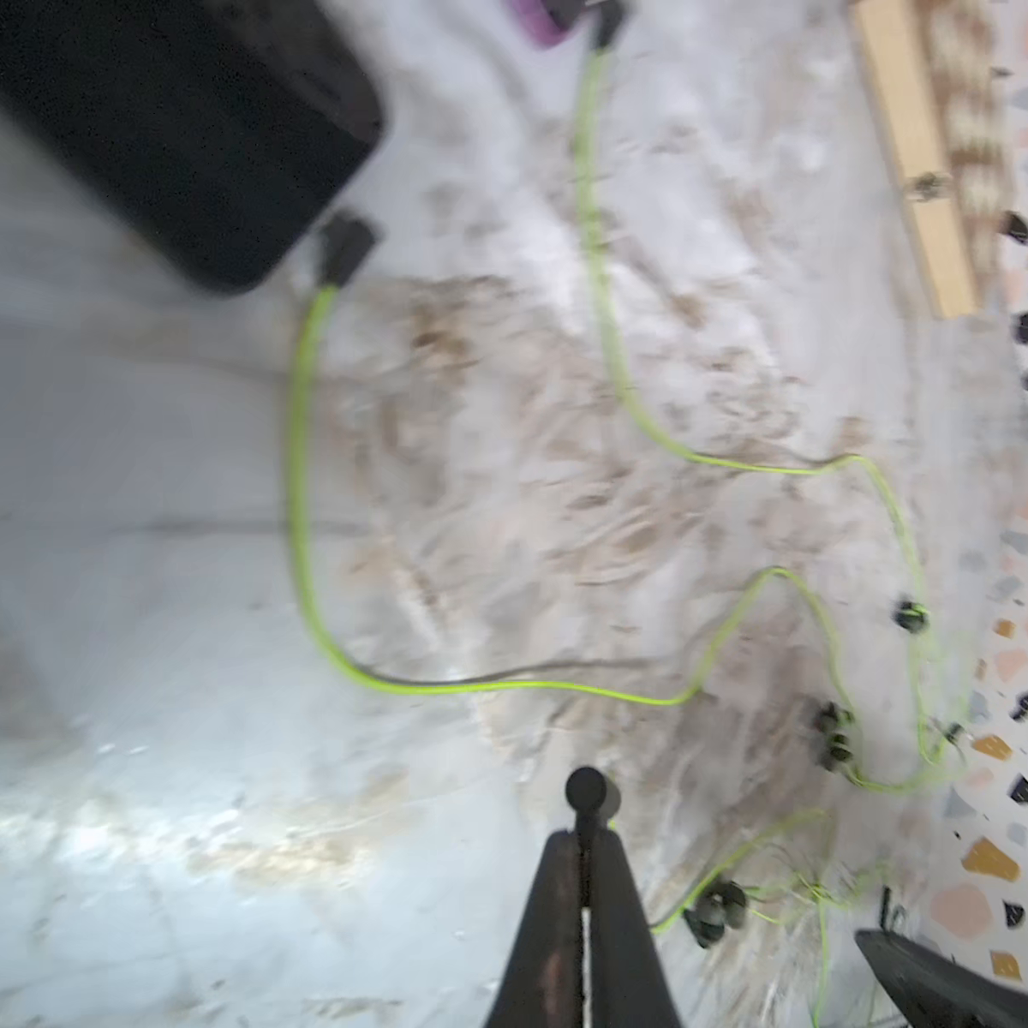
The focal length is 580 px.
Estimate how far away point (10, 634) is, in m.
0.117
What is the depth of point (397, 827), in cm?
18.3
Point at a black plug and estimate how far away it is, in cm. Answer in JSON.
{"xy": [347, 237], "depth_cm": 14.8}
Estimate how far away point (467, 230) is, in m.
0.175
